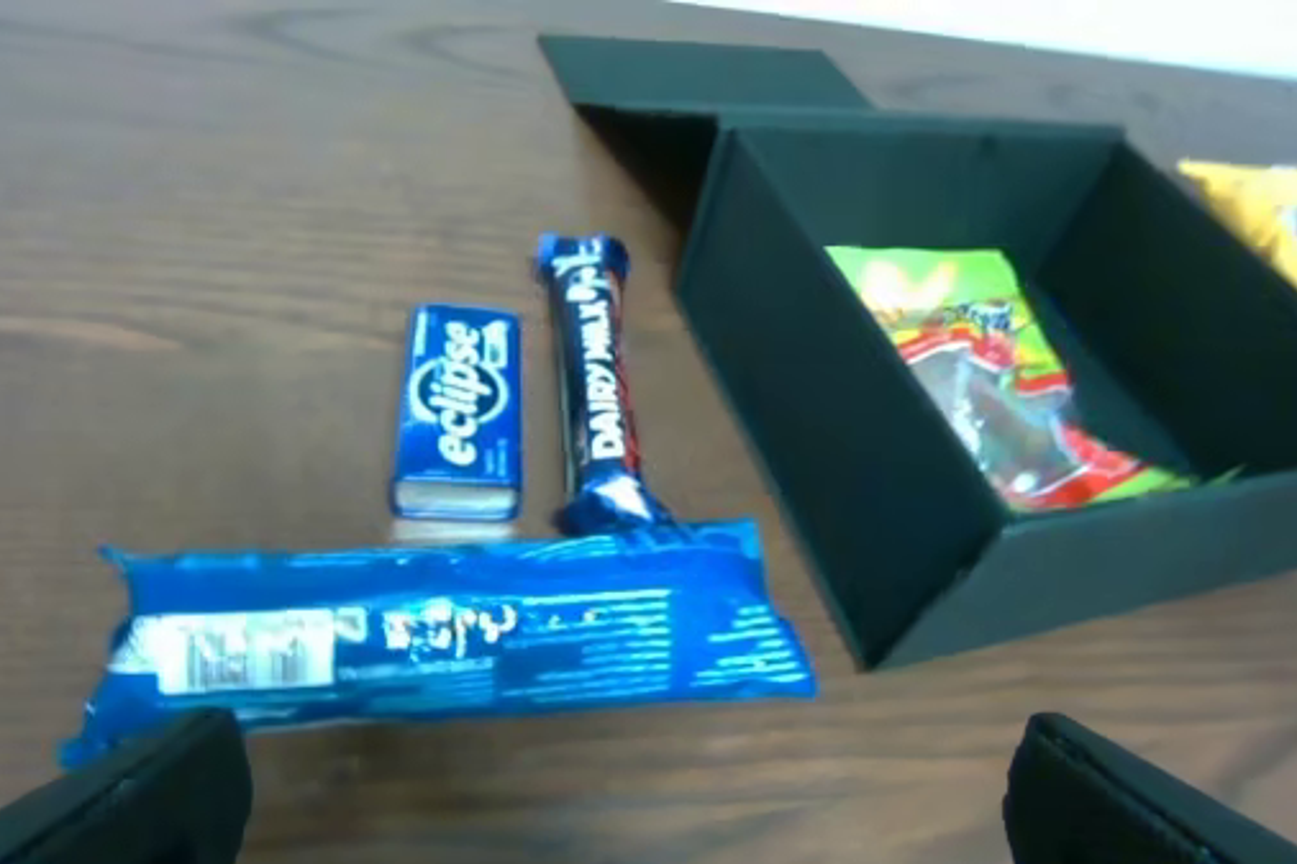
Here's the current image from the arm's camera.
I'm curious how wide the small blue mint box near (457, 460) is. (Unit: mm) 37
